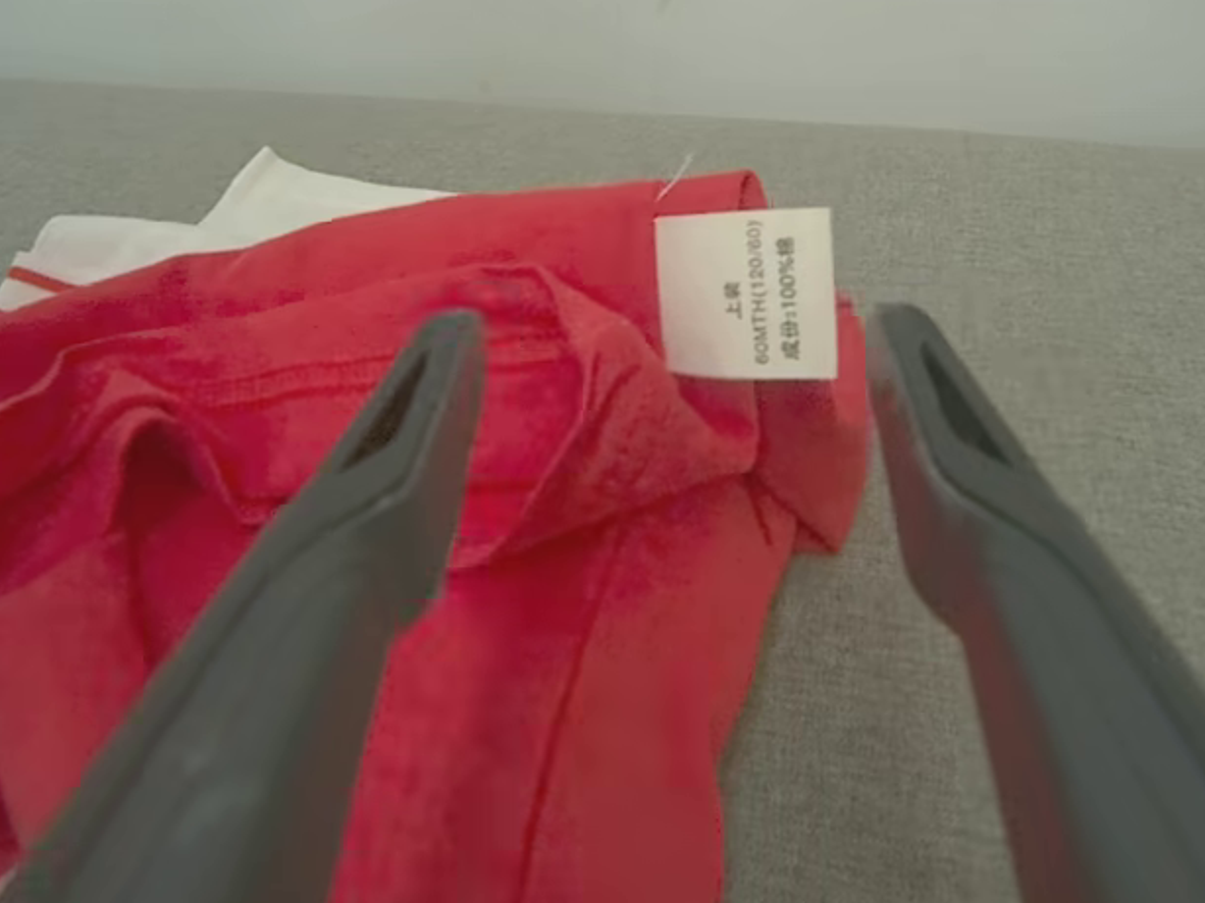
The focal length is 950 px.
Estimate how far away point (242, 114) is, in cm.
39.2
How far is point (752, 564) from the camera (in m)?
0.188
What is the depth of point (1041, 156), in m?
0.351
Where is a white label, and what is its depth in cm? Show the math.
Location: (746, 293)
Edge pixels: (659, 301), (835, 293)
Size in the image = sqrt((835 - 659)**2 + (301 - 293)**2) = 176 px
True size ~ 3.1 cm
Depth = focal length * true size / size in the image = 950 * 3.1 / 176 = 16.7 cm
